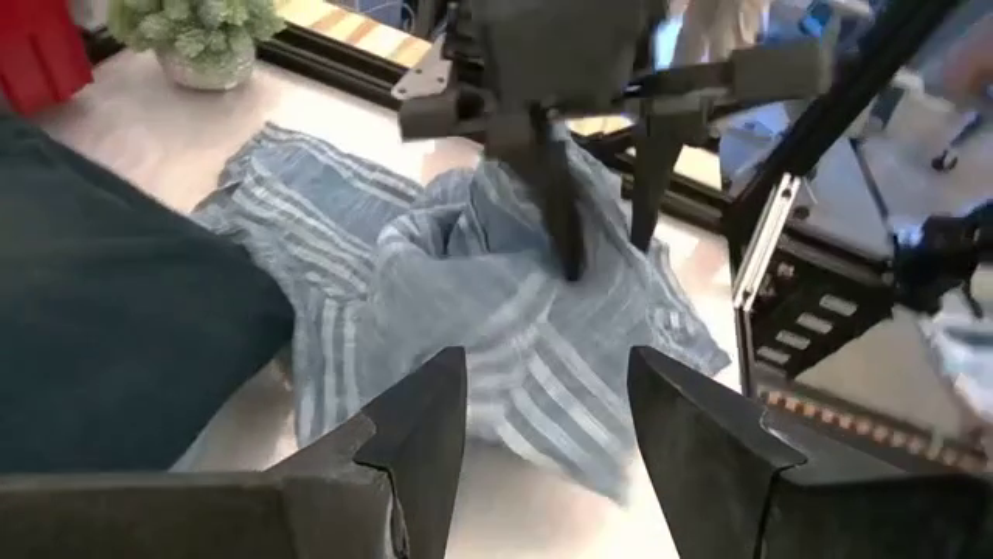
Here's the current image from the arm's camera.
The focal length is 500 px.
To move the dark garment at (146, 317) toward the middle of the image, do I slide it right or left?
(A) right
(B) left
(A)
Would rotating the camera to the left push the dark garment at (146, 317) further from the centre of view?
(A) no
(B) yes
(A)
